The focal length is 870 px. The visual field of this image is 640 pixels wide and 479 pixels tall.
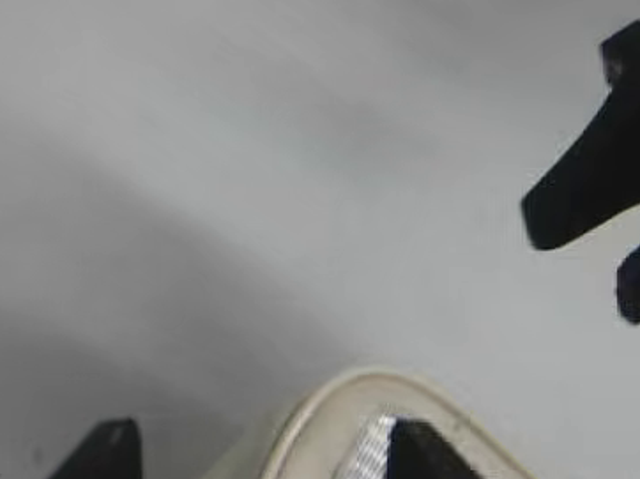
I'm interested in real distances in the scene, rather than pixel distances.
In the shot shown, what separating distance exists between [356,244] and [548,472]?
0.154 m

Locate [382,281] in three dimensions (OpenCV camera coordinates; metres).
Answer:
(0.034, 0.024, 0.485)

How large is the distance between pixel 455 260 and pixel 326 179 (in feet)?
0.291

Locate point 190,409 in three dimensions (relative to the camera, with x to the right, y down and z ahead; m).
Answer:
(-0.060, 0.079, 0.399)

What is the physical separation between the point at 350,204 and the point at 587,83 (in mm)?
255

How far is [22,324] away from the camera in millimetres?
393

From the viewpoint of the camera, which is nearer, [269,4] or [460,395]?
[460,395]

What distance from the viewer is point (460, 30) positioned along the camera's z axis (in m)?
0.651

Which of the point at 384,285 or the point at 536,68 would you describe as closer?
the point at 384,285

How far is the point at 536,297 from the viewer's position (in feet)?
1.705

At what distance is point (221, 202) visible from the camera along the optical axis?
0.477 meters

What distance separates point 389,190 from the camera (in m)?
0.529

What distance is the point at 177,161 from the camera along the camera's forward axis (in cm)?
48.2

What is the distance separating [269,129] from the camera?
522 millimetres

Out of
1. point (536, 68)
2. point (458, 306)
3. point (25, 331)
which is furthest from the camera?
point (536, 68)

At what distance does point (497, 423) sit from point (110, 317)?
206 millimetres

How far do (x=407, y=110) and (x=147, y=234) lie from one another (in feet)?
0.698

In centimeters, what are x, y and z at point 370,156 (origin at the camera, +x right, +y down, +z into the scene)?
(3.1, -5.1, 54.0)

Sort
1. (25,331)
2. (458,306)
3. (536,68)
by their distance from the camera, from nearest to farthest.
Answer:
1. (25,331)
2. (458,306)
3. (536,68)

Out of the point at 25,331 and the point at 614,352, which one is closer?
the point at 25,331

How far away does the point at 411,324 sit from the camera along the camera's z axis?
0.476 m

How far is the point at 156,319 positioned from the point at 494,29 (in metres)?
0.377

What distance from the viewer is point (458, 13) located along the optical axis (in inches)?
26.08
